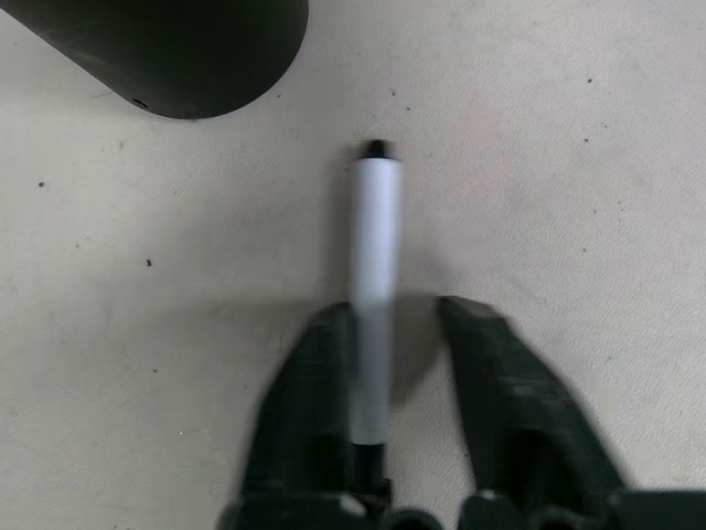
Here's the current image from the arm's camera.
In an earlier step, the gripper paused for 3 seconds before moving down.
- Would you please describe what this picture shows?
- A white, black-tipped marker lies between the dark jaws of a gripper over a pale, speckled surface, with a dark rounded object at the top left.
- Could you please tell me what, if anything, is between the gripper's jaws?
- A white marker with black ends is between the gripper's jaws.
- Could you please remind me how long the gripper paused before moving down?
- The gripper paused for 3 seconds.
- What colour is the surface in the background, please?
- Off-white or light grey
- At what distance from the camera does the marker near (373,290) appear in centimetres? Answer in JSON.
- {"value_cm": 10.3}
